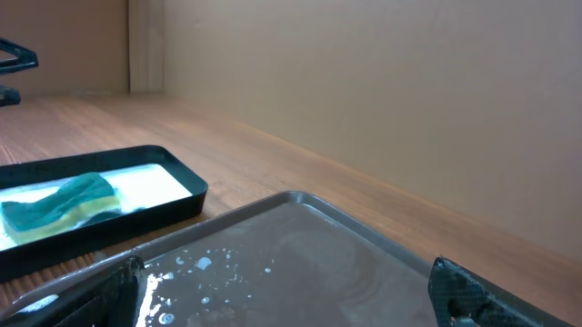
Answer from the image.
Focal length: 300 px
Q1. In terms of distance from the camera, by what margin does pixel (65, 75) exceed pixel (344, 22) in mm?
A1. 209 millimetres.

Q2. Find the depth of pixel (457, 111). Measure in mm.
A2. 527 millimetres.

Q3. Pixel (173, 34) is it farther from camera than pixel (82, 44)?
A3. Yes.

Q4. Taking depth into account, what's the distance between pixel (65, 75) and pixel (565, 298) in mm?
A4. 1171 millimetres.

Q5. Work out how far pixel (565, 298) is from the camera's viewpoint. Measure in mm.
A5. 394 millimetres.

